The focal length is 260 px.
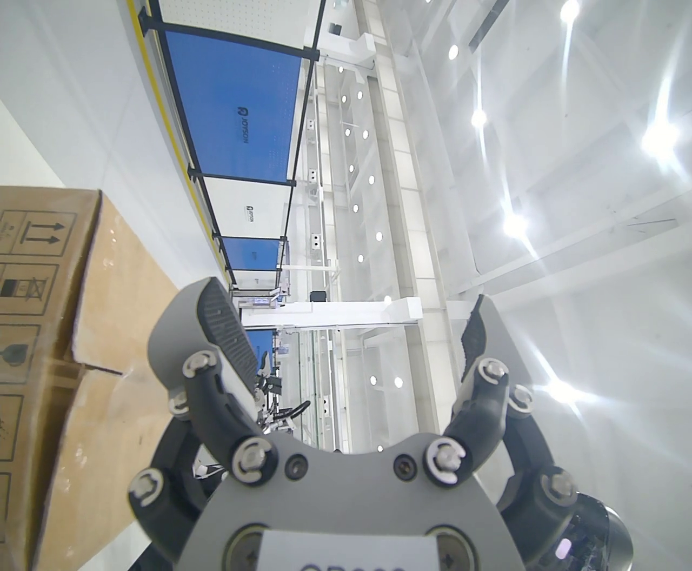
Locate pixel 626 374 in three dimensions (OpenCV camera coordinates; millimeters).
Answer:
(3434, 1128, 2976)

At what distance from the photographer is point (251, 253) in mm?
4602

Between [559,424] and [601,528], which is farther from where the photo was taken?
[559,424]

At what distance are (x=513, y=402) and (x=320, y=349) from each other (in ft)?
26.15

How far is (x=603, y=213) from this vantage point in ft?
10.48

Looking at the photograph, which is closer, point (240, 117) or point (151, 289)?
point (151, 289)

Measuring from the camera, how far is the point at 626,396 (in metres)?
2.96

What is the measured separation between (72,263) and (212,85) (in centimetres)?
253.9

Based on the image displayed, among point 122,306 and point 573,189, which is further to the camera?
point 573,189

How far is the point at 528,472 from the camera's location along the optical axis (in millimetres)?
64

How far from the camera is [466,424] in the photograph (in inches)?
2.64

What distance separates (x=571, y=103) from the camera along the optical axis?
11.094 feet

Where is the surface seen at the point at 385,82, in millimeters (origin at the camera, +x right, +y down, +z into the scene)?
(838, -5490, 6772)

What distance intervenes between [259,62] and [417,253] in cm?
482.2

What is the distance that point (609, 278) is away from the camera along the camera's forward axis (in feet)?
10.36

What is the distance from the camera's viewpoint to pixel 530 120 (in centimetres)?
399.2

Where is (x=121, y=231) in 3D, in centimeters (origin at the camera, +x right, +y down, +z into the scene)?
(-18.2, -4.3, 19.3)

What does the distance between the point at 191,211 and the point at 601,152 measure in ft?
17.02

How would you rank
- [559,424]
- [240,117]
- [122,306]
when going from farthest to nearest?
[559,424], [240,117], [122,306]

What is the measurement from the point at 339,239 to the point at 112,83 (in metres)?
6.92

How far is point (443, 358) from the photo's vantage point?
18.553 feet

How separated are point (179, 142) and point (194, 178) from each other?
0.54 meters

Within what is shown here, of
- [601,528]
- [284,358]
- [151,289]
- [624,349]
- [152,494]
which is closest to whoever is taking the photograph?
[152,494]
